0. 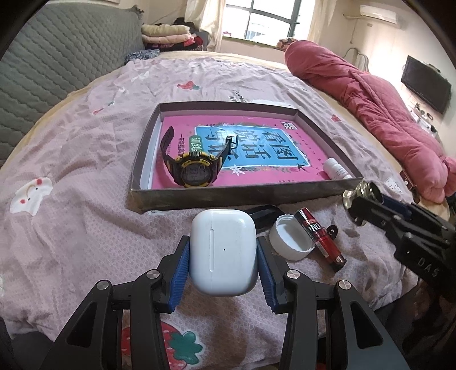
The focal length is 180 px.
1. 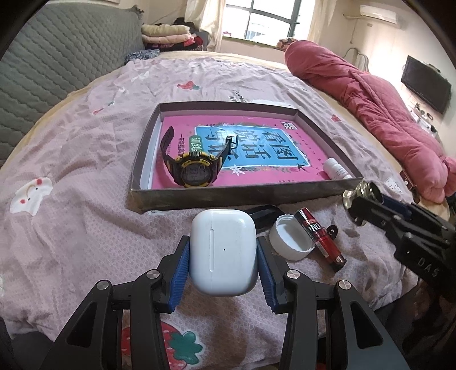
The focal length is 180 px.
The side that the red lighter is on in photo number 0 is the right.
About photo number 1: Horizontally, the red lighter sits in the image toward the right.
